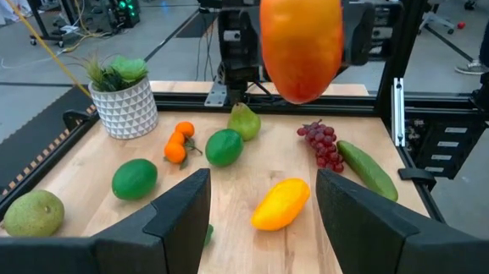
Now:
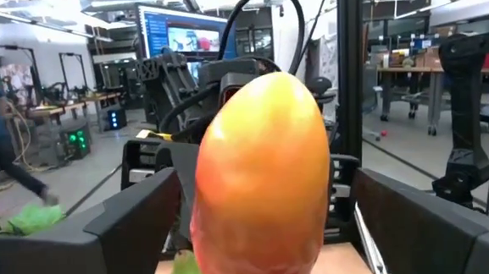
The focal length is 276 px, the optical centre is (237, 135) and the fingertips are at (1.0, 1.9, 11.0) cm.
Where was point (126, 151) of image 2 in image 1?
[220, 17]
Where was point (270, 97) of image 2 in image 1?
out of view
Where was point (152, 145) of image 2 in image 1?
[236, 12]
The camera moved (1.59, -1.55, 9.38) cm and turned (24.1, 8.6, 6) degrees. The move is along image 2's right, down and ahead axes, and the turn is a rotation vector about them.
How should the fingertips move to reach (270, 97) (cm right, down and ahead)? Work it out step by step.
Same point in image 1: out of view, so can't triangulate
Estimated depth ~ 9.7 cm
Right of the camera = (x - centre x) * depth / focal length = (270 - 237) * 9.7 / 276 = 1.2 cm
Down from the camera = (y - centre y) * depth / focal length = (97 - 135) * 9.7 / 276 = -1.3 cm
From the fingertips = (right, down, depth) - fingertips = (1.2, -1.3, 9.7) - (1.0, 1.9, 11.0) = (0.2, -3.2, -1.3) cm
If I closed now, would that point be between the fingertips? no
